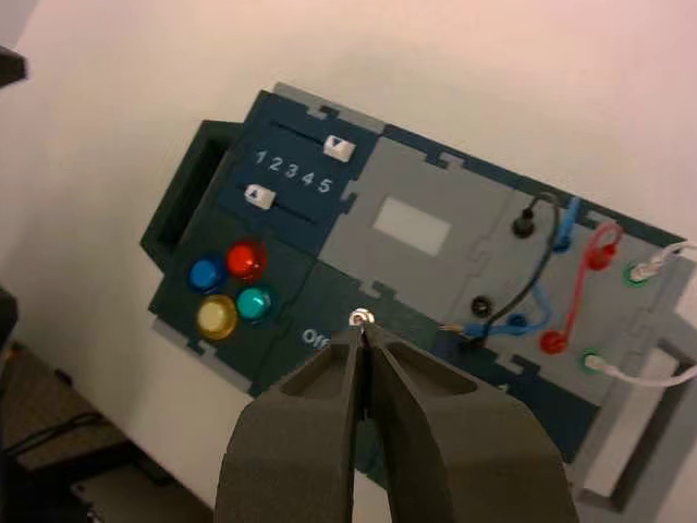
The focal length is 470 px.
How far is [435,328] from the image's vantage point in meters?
0.30

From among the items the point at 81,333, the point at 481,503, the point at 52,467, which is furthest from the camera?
the point at 52,467

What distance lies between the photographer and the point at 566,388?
0.28 metres

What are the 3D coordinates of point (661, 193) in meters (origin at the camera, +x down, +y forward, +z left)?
(-0.052, 0.353, -0.237)

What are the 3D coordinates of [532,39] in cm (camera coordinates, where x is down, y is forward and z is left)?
(-19.2, 40.0, -15.8)

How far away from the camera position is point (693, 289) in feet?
1.11

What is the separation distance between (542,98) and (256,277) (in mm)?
279

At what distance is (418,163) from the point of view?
0.32 meters

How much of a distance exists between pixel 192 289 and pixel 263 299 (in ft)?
0.22

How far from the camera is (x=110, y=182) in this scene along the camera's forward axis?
20.08 inches

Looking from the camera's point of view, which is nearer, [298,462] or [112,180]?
[298,462]

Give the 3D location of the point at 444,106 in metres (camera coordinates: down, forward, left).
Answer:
(-0.138, 0.413, -0.085)

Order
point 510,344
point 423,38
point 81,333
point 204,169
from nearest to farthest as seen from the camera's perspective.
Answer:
point 510,344
point 204,169
point 423,38
point 81,333

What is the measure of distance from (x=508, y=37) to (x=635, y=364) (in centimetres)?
29.2

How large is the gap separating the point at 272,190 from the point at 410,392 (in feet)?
0.93

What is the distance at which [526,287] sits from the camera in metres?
0.29

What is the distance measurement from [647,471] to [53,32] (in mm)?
749

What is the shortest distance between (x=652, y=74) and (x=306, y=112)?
10.84 inches

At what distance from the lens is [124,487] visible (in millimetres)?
590

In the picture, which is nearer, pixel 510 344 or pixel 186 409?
pixel 510 344

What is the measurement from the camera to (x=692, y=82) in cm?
35.9

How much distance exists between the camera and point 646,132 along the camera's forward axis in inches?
14.28

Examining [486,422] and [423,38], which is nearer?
[486,422]
